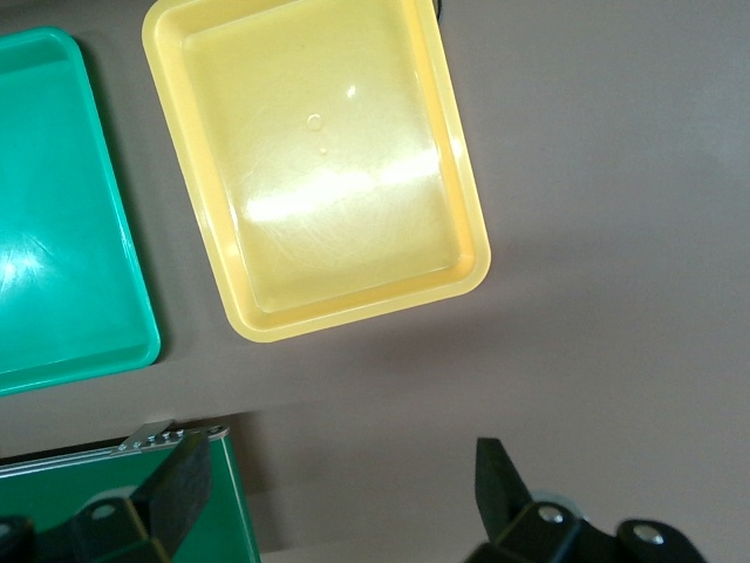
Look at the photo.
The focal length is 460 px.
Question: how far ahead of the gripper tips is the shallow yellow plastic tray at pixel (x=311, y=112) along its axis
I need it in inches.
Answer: 12.0 in.

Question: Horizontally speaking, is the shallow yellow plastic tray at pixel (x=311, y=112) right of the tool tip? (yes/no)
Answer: No.

